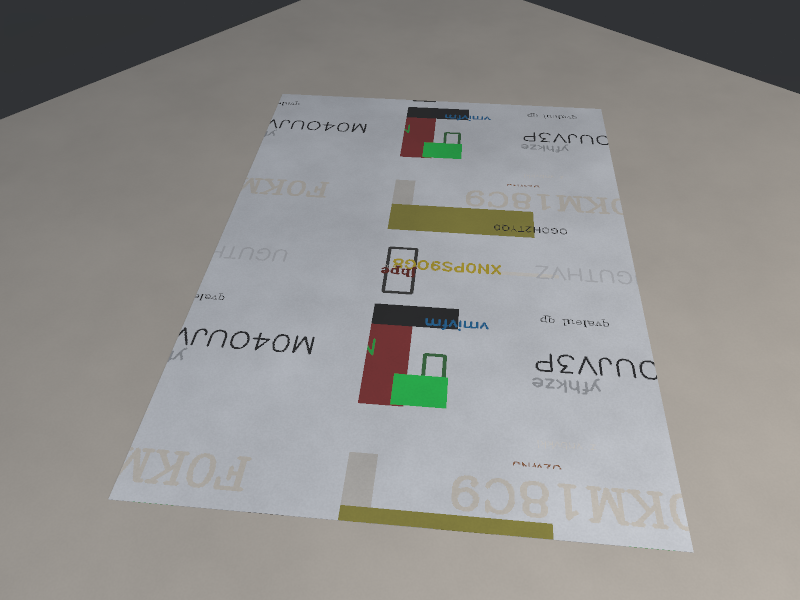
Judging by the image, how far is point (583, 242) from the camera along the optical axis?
352mm

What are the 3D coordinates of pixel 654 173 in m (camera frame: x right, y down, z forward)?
(0.147, -0.073, 0.395)

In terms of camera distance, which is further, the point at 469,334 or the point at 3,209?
the point at 3,209

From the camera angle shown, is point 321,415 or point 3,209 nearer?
point 321,415

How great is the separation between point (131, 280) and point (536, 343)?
0.196m

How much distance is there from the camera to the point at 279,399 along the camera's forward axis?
28.3cm

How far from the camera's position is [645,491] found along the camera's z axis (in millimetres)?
254

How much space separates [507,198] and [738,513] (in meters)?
0.197

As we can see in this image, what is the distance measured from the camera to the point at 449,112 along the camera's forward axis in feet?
1.448

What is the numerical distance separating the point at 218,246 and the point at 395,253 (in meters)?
0.091

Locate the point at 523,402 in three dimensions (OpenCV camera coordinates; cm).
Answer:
(5.1, 4.2, 28.2)

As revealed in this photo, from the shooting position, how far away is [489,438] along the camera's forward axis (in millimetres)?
270

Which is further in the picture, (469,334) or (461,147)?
(461,147)

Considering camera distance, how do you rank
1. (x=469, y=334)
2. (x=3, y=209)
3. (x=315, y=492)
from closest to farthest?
(x=315, y=492)
(x=469, y=334)
(x=3, y=209)

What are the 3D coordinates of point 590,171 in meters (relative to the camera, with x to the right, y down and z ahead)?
(0.110, -0.074, 0.396)

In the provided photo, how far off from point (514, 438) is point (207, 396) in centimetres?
12.7

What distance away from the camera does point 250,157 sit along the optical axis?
40.7cm

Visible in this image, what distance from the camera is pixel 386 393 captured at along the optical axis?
0.285 meters

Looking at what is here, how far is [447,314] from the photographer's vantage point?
31.7 cm

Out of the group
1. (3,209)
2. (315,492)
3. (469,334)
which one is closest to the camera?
(315,492)

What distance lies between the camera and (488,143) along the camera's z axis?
41.6 cm

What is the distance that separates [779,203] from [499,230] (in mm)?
157
